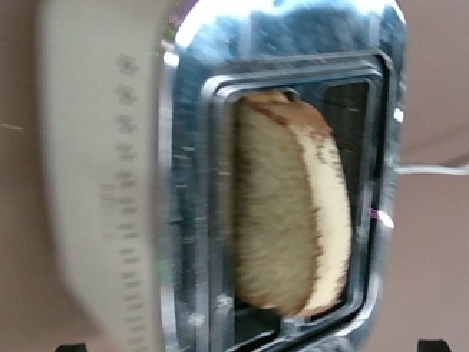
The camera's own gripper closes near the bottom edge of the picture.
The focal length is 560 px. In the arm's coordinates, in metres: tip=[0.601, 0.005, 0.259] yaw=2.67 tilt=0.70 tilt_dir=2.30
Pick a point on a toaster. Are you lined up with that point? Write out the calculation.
Toaster: pixel (139, 232)
Going straight down, the gripper lands at: (20, 136)
Error right in the picture ~ 0.012 m
Error up in the picture ~ -0.008 m
Picture right, in the arm's axes = (cos(yaw), sin(yaw)) = (cos(2.67), sin(2.67)) = (-0.891, 0.454)
Picture up, in the arm's axes = (-sin(yaw), cos(yaw)) = (-0.454, -0.891)
Move = error right * picture right + error up * picture up = 0.012 * (-0.891, 0.454) + (-0.008) * (-0.454, -0.891) = (-0.007, 0.013) m
Target = tip + move = (0.601, 0.005) + (-0.007, 0.013) = (0.594, 0.018) m
Distance to move = sqrt((-0.007)**2 + 0.013**2) = 0.015 m
Lined up (within 0.02 m)? 0.015 < 0.02, so yes
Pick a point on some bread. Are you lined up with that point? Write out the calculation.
Bread: pixel (287, 204)
Going straight down, the gripper lands at: (20, 136)
Error right in the picture ~ 0.062 m
Error up in the picture ~ 0.006 m, ignoring height (the point only appears below the landing spot because of the viewpoint)
Picture right, in the arm's axes = (cos(yaw), sin(yaw)) = (cos(2.67), sin(2.67)) = (-0.891, 0.454)
Picture up, in the arm's axes = (-sin(yaw), cos(yaw)) = (-0.454, -0.891)
Move = error right * picture right + error up * picture up = 0.062 * (-0.891, 0.454) + 0.006 * (-0.454, -0.891) = (-0.058, 0.023) m
Target = tip + move = (0.601, 0.005) + (-0.058, 0.023) = (0.543, 0.028) m
Distance to move = sqrt((-0.058)**2 + 0.023**2) = 0.062 m
Lined up (within 0.02 m)? 0.062 >= 0.02, so no
